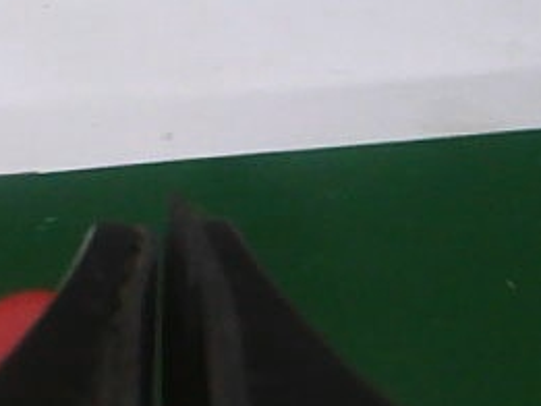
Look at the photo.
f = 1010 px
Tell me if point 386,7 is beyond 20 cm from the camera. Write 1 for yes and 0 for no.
1

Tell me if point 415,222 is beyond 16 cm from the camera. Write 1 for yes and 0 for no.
1

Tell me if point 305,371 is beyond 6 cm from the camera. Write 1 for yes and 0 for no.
1

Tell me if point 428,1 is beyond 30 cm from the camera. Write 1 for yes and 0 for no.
1

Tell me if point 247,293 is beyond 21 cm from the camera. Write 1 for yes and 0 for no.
0

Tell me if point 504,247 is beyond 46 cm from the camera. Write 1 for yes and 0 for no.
0

